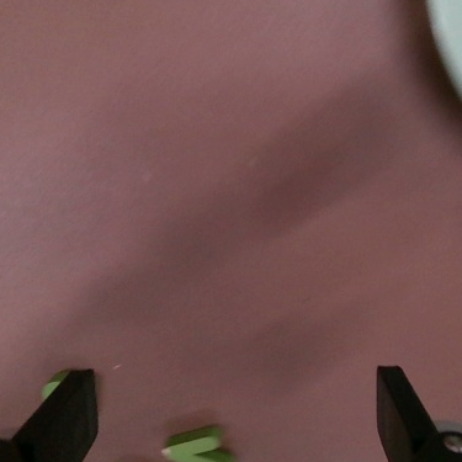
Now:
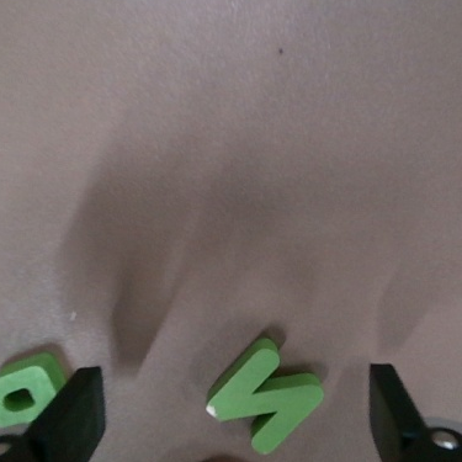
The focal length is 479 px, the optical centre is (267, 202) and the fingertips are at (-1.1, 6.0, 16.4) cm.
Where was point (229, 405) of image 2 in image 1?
[178, 454]
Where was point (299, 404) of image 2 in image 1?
out of view
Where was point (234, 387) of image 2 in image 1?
[185, 446]
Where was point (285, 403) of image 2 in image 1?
out of view
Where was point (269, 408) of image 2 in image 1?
out of view
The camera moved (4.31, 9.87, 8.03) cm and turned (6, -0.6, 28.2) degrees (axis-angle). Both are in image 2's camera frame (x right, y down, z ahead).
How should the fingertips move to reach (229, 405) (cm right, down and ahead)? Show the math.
Same point in image 1: (178, 454)
Lens distortion: small
With the camera's turn undone = (178, 454) rotated by (-6, 0.6, -28.2) degrees = (328, 532)
Parallax in y = 532 - 405 = 127 px
Pixels from centre = 532 - 202 = 330 px
Depth = (focal length × move down - pixels from centre × move ahead) / parallax = (479 × 9.87 - 330 × 8.03) / 127 = (4727.73 - 2649.9) / 127 = 2077.83 / 127 = 16.4 cm
Right of the camera = (x - centre x) × depth / focal length = (229 - 267) × 16.4 / 479 = -1.3 cm
Down from the camera = (y - centre y) × depth / focal length = (405 - 202) × 16.4 / 479 = 7.0 cm
Offset = (right, down, depth) - fingertips = (-1.3, 7.0, 16.4) - (-1.1, 6.0, 16.4) = (-0.2, 1.0, 0.0) cm
Is that point where the fingertips would close? maybe
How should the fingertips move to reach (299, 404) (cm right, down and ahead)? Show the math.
Same point in image 1: out of view, so can't triangulate
Estimated depth ≈ 16.2 cm
Right of the camera = (x - centre x) × depth / focal length = (299 - 267) × 16.2 / 479 = 1.1 cm
Down from the camera = (y - centre y) × depth / focal length = (404 - 202) × 16.2 / 479 = 6.8 cm
Offset = (right, down, depth) - fingertips = (1.1, 6.8, 16.2) - (-1.1, 6.0, 16.4) = (2.2, 0.8, -0.2) cm
Is that point where the fingertips would close? maybe
